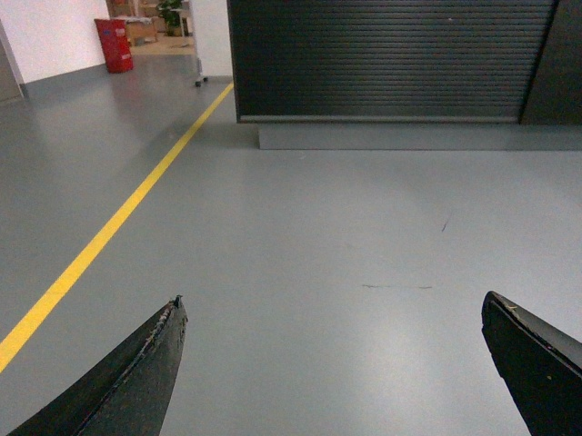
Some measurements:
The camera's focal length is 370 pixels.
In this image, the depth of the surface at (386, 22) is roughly 5.2 feet.
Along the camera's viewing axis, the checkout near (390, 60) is 5.4 feet out.
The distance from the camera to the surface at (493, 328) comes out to 0.3 feet.
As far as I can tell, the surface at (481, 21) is 5.0 feet from the camera.
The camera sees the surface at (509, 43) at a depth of 5.2 feet.
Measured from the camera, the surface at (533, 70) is 5.3 feet away.
